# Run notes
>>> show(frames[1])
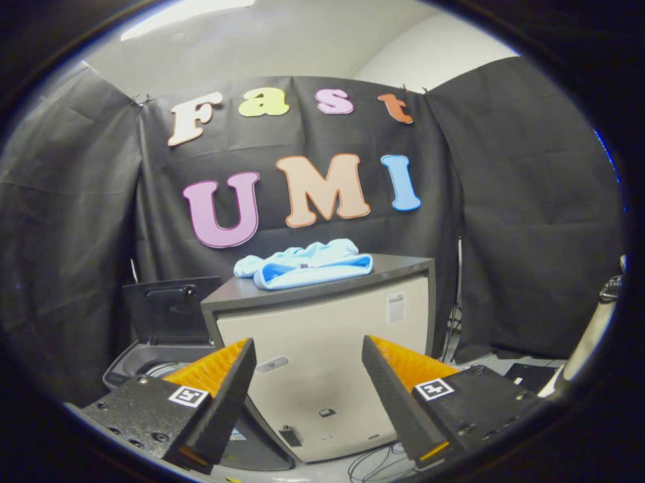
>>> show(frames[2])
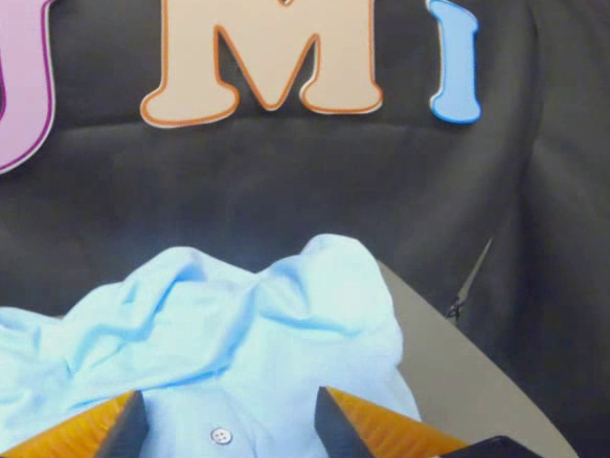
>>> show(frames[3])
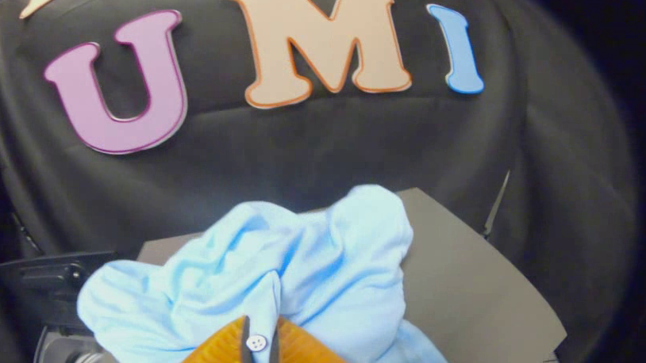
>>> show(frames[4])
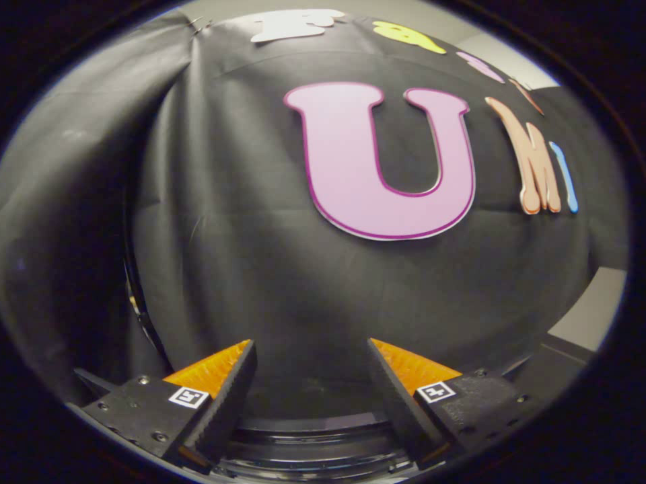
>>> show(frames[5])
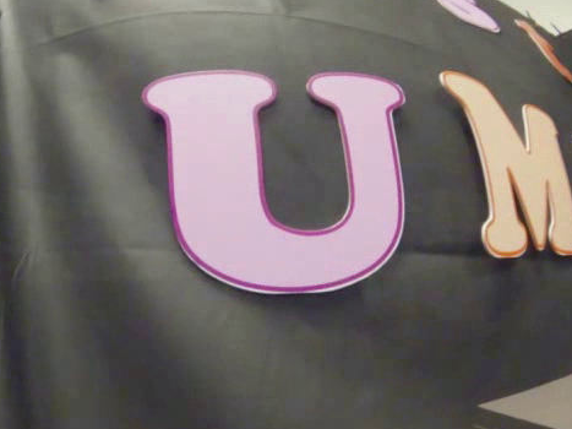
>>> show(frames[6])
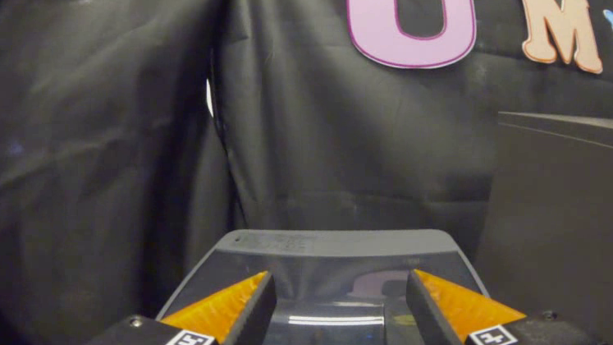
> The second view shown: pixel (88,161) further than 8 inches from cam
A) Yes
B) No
A
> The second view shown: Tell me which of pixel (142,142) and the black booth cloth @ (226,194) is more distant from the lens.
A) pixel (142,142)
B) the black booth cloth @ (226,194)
B
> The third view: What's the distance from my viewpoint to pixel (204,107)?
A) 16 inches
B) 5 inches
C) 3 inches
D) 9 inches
A
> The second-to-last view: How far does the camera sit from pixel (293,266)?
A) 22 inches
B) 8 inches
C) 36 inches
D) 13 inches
D
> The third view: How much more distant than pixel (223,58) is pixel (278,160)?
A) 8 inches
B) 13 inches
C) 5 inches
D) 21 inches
C
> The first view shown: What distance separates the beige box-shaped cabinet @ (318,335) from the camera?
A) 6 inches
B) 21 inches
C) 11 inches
C
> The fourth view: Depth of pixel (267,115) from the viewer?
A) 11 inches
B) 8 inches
A
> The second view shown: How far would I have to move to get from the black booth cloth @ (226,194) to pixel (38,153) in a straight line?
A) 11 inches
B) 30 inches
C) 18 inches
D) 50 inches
A
